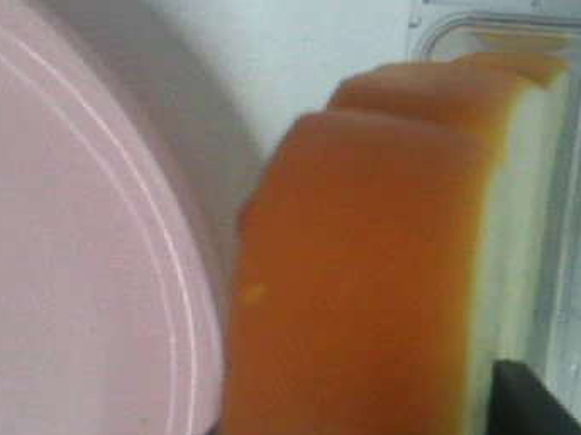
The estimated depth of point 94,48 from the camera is 20.2 cm.
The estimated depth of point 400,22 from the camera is 19.1 cm.
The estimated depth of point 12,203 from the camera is 20.6 cm.
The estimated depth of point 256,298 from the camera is 6.6 cm.
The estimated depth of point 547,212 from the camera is 19.2 cm.
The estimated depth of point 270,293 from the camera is 6.6 cm.
